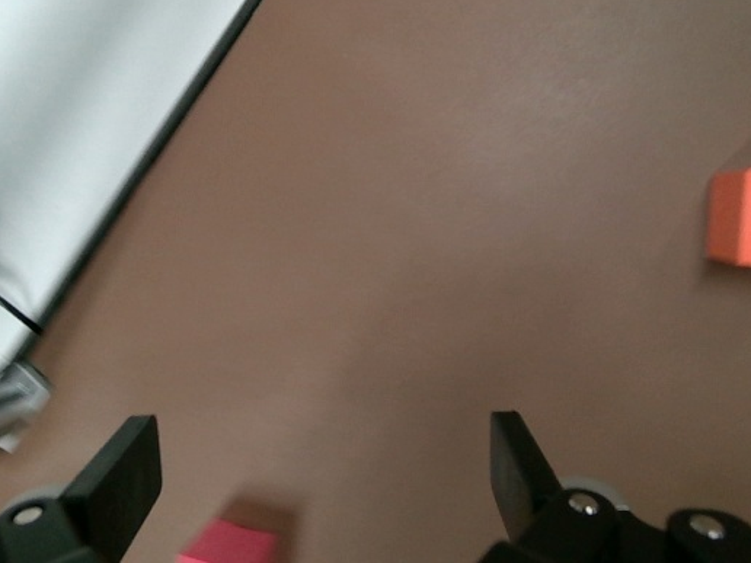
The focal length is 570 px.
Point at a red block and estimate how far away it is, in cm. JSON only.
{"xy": [223, 541], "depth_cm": 47.6}
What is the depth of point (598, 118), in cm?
43.6
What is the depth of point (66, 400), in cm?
54.5
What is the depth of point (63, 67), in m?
0.554
